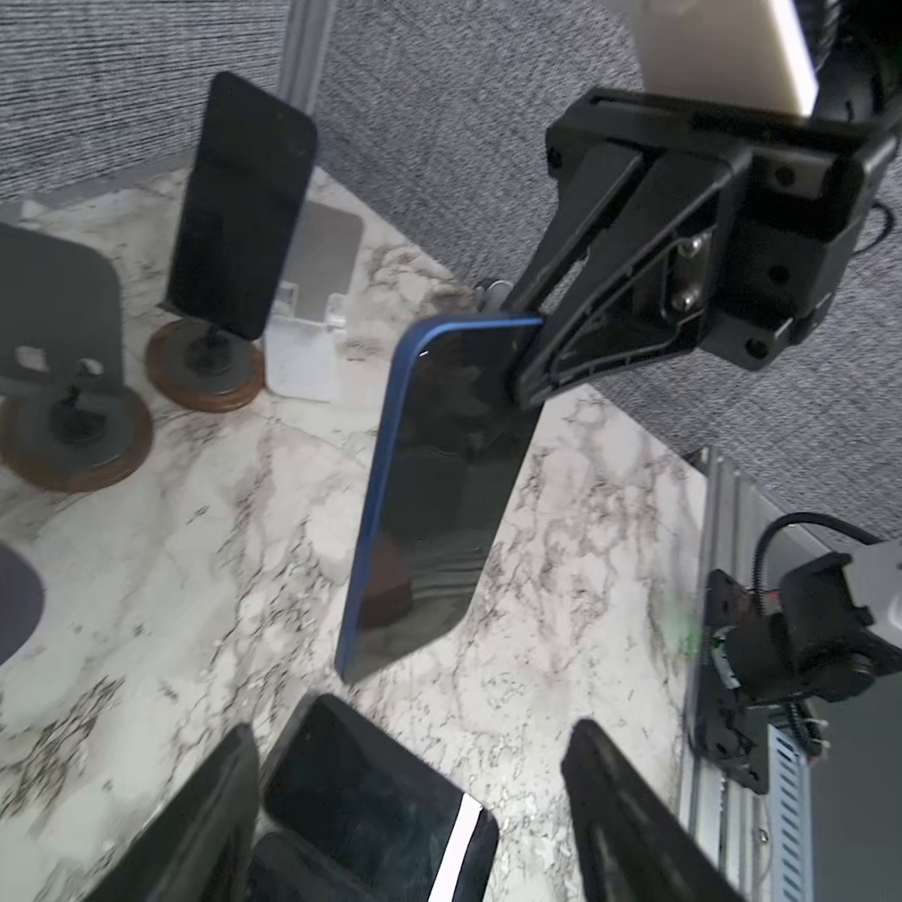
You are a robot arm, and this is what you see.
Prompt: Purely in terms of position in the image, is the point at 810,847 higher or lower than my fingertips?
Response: Lower.

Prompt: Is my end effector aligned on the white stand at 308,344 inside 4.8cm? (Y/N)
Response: N.

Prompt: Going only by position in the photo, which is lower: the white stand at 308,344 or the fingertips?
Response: The fingertips.

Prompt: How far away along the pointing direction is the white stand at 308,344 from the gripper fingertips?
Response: ~41.7cm.

